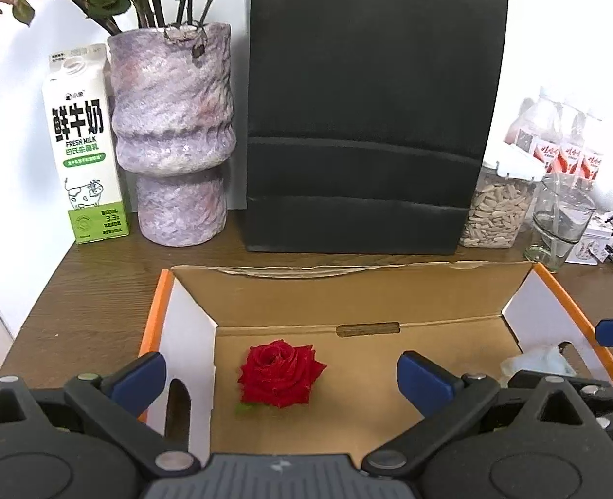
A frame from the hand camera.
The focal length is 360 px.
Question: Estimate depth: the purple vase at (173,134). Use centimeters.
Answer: ~31.3 centimeters

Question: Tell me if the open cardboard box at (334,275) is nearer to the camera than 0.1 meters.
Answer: No

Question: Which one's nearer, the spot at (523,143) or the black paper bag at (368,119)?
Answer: The black paper bag at (368,119)

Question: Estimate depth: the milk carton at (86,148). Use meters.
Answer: ~0.335 meters

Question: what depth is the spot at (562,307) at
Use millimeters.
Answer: ~258 millimeters

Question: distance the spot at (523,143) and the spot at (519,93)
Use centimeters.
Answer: ~7.7 centimeters

